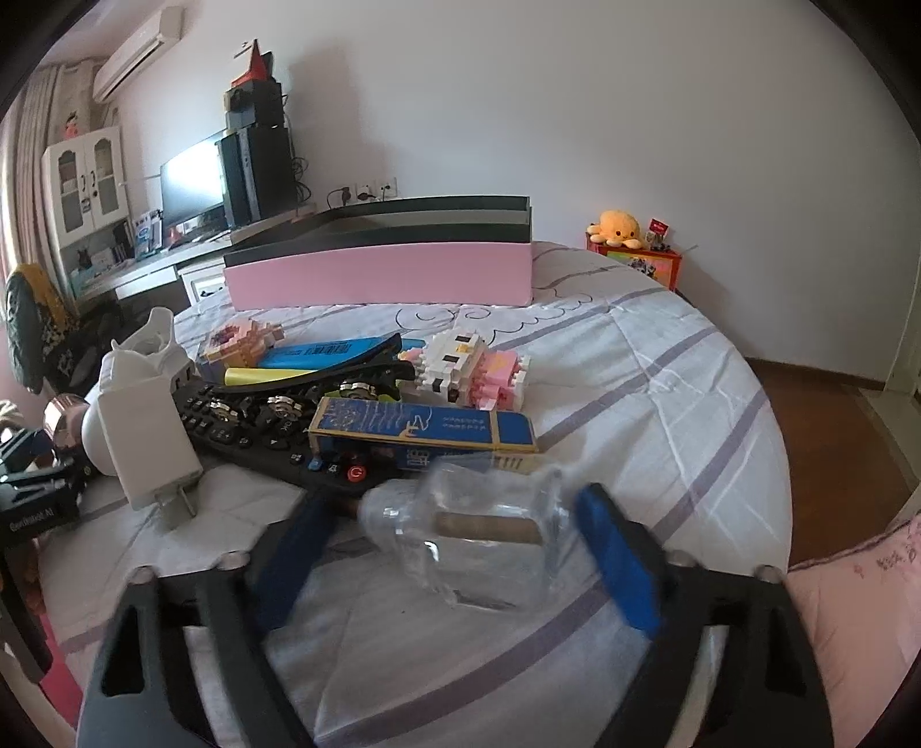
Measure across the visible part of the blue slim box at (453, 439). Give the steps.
Actual size ≈ 7.8 cm
Endpoints: (309, 427), (537, 447)
Size in the image = sqrt((537 - 309)^2 + (447 - 427)^2) = 229 px
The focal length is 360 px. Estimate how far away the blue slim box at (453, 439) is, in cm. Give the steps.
Distance from the camera = focal length * actual size / size in the image = 360 * 7.8 / 229 = 12.3 cm
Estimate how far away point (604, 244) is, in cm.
100.9
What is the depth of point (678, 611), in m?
0.051
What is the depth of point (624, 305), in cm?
23.4
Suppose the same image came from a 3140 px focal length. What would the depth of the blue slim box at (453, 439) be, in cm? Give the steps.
Distance from the camera = focal length * actual size / size in the image = 3140 * 7.8 / 229 = 107.0 cm
